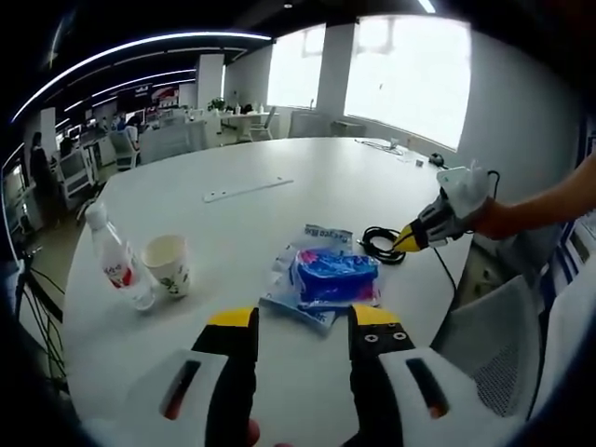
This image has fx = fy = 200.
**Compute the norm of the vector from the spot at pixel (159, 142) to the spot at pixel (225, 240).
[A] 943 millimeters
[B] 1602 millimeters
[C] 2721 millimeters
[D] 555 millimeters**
[A] 943 millimeters

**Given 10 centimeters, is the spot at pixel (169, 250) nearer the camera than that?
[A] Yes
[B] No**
[B] No

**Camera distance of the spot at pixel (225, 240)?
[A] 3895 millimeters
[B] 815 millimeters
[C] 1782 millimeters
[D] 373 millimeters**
[D] 373 millimeters

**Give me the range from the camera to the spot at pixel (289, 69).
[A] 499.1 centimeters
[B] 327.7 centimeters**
[B] 327.7 centimeters

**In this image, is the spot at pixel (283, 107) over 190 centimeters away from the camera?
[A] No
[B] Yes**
[B] Yes

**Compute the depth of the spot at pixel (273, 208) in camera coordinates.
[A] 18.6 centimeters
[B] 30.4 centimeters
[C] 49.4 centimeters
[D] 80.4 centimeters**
[C] 49.4 centimeters

